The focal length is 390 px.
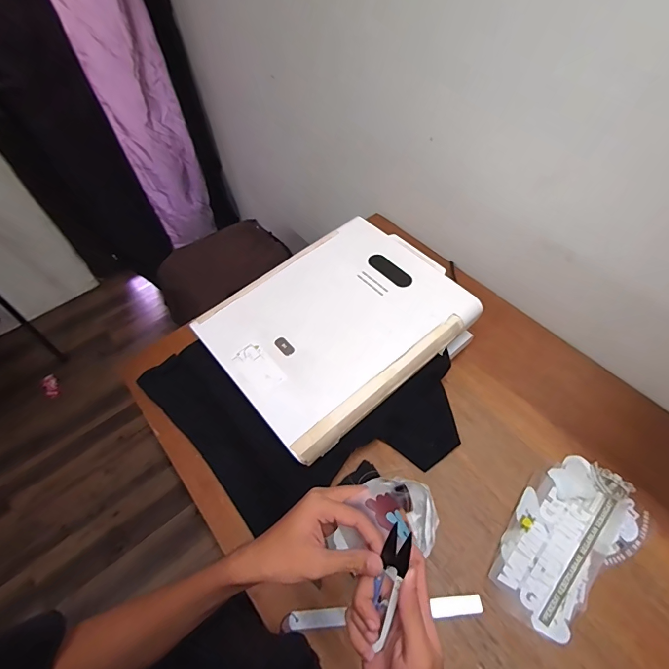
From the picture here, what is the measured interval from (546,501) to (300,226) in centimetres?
213.2

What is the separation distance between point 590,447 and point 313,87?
2.044 meters

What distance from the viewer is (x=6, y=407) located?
69.90 inches

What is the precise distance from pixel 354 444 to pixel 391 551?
17.96 inches

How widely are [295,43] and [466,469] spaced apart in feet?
6.702

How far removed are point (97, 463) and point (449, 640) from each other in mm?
1546

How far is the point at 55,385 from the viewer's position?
1825 millimetres

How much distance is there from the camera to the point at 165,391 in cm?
89.6

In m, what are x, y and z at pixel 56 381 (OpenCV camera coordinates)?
(-1.311, 0.220, 1.836)

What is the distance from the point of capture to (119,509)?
5.014 ft

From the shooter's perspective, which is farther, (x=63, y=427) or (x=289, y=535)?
(x=63, y=427)

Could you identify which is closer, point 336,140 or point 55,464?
point 55,464

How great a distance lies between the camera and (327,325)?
0.816 metres

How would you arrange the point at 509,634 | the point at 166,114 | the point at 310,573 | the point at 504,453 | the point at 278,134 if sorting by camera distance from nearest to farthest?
the point at 310,573 < the point at 509,634 < the point at 504,453 < the point at 166,114 < the point at 278,134

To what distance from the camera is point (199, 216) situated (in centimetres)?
227.5

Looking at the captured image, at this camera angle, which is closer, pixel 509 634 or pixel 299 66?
pixel 509 634

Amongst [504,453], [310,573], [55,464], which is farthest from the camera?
[55,464]

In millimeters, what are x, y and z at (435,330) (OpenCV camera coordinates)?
(206, -9, 788)

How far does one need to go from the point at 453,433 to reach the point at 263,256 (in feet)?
3.297

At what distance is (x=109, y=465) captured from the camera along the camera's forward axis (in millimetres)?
1638

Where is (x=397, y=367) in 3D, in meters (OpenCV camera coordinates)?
(0.122, 0.064, 0.749)

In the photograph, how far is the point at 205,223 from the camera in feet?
7.607

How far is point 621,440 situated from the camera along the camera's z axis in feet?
2.745
